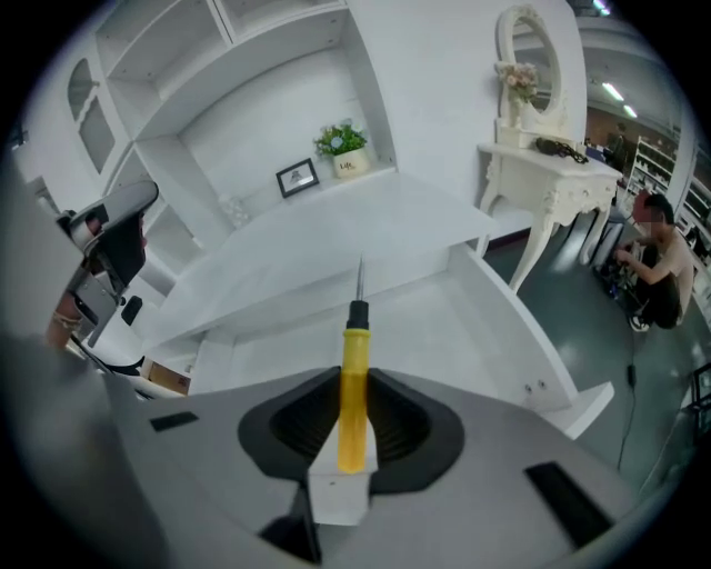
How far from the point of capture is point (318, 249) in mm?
269

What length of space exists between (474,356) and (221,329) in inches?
20.34

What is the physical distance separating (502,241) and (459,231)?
1263 mm

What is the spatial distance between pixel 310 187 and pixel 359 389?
2.185 feet

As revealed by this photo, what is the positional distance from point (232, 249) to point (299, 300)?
33.3 centimetres

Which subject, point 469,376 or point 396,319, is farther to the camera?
point 396,319

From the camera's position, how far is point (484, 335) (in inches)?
8.75

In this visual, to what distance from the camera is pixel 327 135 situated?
1.316 feet

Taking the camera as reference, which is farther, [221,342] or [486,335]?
[221,342]

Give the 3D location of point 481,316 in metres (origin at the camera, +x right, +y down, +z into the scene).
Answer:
(0.208, 0.051, 0.238)

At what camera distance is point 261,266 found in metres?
0.297

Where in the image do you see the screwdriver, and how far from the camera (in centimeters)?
[354, 389], 9.8 centimeters

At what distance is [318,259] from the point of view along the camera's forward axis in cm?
24.9

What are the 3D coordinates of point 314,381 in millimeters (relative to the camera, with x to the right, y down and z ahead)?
(-23, 52, 82)

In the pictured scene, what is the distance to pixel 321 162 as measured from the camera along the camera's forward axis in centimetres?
55.9

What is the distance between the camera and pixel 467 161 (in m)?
0.622

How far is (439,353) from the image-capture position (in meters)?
0.231

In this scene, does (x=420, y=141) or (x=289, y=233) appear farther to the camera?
(x=420, y=141)
